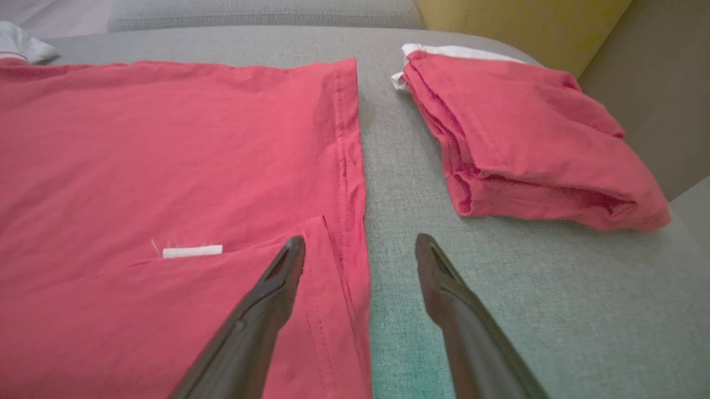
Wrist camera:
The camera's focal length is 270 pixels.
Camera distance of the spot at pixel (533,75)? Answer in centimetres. 20.4 centimeters.
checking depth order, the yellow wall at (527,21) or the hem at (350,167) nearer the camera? The hem.
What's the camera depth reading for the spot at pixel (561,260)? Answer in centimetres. 15.6 centimeters.
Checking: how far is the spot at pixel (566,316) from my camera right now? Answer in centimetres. 13.9 centimeters.
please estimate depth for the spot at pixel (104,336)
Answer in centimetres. 10.9 centimeters.
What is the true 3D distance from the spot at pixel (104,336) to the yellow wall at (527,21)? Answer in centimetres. 60.5 centimeters.
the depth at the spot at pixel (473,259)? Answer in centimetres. 15.1 centimeters.
